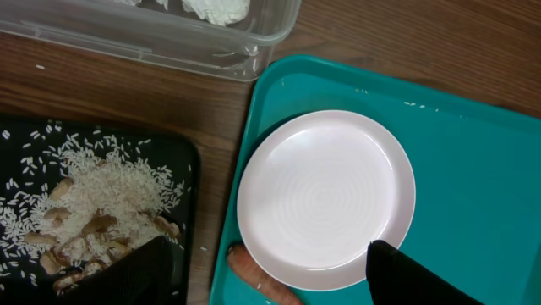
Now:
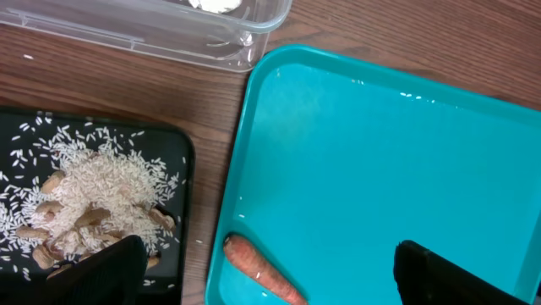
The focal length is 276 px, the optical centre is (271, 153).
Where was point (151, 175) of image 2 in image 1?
[157, 183]
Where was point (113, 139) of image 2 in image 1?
[121, 147]
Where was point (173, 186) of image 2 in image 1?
[179, 194]
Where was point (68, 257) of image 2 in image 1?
[74, 264]
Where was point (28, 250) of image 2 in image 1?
[35, 256]
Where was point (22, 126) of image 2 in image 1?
[33, 134]
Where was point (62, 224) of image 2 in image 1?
[69, 230]
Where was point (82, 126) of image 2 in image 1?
[90, 134]
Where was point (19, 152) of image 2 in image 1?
[30, 159]
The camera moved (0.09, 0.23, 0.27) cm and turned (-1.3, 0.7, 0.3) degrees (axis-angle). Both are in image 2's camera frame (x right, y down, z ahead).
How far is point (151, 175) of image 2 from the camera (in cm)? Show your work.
Same point in image 1: (157, 183)
Lens distortion: small
With the camera's turn undone = (157, 183) rotated by (1.3, -0.7, -0.3) degrees = (153, 177)
Shift in x = 153 − 151 = 2 px, too small to triangulate
Estimated depth ≈ 26.0 cm
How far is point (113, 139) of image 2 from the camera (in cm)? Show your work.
Same point in image 1: (121, 147)
Lens distortion: small
With the camera's turn undone = (121, 147) rotated by (1.3, -0.7, -0.3) degrees = (116, 141)
Shift in x = 116 − 113 = 3 px, too small to triangulate
Estimated depth ≈ 25.1 cm
